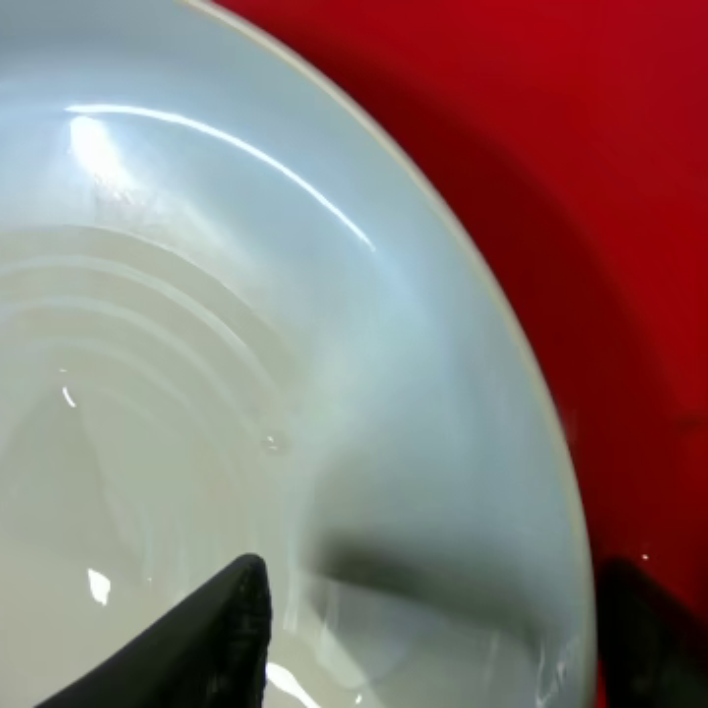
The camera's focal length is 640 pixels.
Relative to where the gripper currently aims, the plate at (172, 356) lies 1.8 inches left and 1.0 inches up.
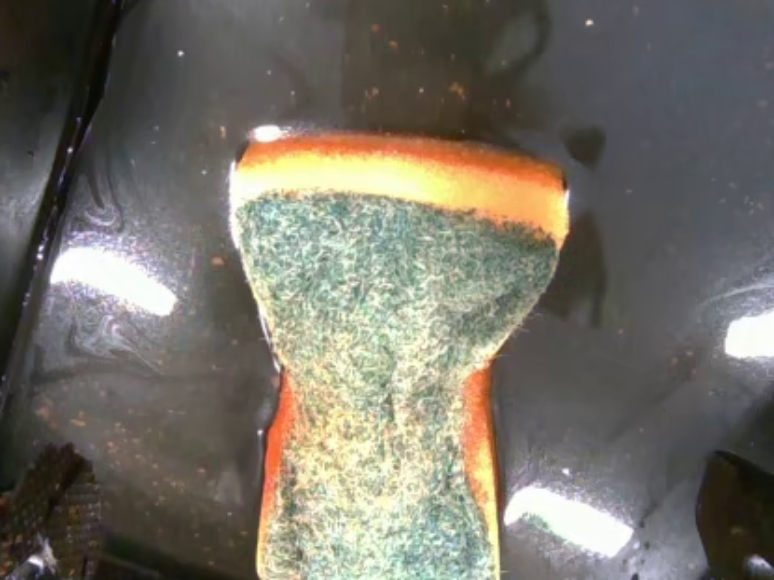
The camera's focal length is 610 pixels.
Relative to where the gripper currently aims, the sponge lies 0.0 inches right and 1.4 inches up.
